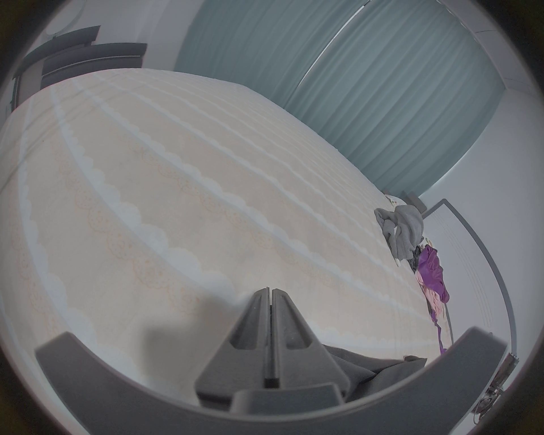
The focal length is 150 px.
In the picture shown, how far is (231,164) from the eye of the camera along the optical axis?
18.0 cm

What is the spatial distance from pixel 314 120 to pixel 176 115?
4.505ft

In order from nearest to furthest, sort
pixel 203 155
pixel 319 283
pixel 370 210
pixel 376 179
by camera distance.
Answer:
pixel 319 283
pixel 203 155
pixel 370 210
pixel 376 179

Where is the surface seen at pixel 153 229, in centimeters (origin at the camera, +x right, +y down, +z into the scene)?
(-8.6, 0.9, 8.9)

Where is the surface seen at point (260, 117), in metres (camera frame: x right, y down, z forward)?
(-0.036, -0.313, 0.404)

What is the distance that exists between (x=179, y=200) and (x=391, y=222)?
533 mm

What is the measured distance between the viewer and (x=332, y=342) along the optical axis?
104 mm

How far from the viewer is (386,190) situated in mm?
1346

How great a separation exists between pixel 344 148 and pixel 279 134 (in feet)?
3.903

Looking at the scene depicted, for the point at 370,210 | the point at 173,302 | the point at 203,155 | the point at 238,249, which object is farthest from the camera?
the point at 370,210

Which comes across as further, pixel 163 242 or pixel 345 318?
pixel 345 318

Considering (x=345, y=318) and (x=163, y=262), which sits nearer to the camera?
(x=163, y=262)

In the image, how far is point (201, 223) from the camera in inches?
4.47

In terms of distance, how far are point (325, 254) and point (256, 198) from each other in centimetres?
10.7

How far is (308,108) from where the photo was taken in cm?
114.5

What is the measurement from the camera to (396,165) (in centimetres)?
114.9

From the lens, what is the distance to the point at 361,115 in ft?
3.349

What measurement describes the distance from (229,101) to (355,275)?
1.742 feet

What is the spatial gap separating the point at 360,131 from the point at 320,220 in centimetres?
141.6

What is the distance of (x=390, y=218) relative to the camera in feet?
1.327

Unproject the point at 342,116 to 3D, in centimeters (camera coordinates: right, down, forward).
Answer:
(64.4, -92.0, 108.8)

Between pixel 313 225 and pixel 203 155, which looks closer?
pixel 203 155

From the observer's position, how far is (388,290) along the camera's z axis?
0.680 feet
